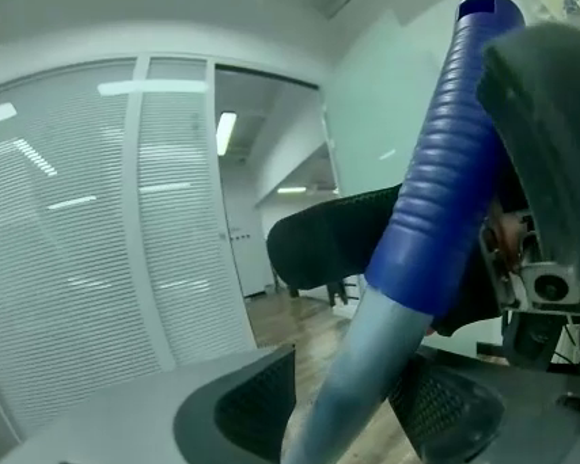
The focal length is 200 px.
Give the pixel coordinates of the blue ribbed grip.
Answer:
[446,182]

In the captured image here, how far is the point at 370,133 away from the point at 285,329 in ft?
8.674

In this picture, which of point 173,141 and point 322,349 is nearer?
point 173,141

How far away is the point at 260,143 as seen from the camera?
4526 millimetres

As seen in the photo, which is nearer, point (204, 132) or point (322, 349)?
point (204, 132)

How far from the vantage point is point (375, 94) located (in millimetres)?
1223

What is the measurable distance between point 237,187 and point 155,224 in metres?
4.333

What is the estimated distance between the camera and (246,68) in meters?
1.459

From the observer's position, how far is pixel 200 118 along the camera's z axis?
1.270 metres

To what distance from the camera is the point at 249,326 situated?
3.966 ft

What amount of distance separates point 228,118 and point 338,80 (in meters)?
2.125

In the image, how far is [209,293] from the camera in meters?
1.161

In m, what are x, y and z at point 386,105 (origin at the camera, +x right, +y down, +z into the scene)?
(0.615, -0.880, 1.167)

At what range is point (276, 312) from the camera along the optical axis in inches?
143.69

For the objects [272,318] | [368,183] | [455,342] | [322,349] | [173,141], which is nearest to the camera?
[455,342]

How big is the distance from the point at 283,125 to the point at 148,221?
10.231 ft

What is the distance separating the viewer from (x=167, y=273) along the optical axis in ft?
3.582

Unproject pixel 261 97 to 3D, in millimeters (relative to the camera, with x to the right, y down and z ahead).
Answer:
(-606, -2493, 3500)
